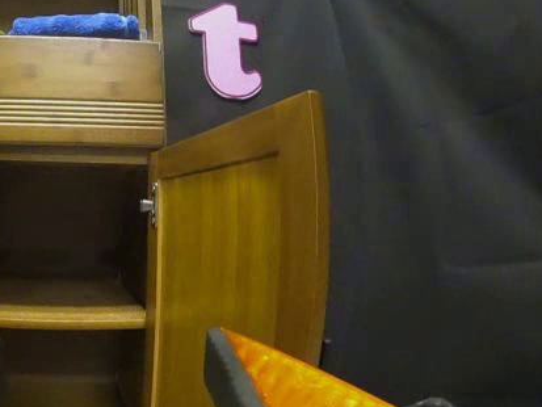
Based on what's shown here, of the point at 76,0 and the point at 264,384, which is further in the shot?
the point at 76,0

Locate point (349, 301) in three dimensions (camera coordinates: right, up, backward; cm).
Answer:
(22.8, -29.0, -110.1)

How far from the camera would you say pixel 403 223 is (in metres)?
1.055

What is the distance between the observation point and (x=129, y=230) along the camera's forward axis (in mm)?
667

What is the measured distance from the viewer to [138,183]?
55.3 centimetres

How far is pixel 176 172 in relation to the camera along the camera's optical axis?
41.3 centimetres

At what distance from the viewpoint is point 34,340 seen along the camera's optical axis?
69.9 cm

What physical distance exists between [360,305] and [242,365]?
1035 mm

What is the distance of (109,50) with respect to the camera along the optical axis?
1.438 feet

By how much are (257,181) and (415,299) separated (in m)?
0.851

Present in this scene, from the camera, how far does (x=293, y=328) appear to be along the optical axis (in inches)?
9.74

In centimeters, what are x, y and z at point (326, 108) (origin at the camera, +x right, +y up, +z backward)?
(16.1, 28.0, -112.1)

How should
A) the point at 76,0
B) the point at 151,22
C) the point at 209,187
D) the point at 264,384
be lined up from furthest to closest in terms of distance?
1. the point at 76,0
2. the point at 151,22
3. the point at 209,187
4. the point at 264,384

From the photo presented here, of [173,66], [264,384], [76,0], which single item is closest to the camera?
[264,384]

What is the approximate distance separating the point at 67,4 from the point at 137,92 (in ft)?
1.669

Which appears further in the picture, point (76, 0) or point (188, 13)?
point (188, 13)

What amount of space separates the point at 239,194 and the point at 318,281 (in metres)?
0.114

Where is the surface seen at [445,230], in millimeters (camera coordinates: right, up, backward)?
(438, -81, -970)

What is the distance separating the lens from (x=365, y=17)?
1163 mm

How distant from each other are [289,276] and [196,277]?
157 millimetres

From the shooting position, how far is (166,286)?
45.8cm

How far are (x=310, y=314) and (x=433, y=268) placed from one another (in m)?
0.843
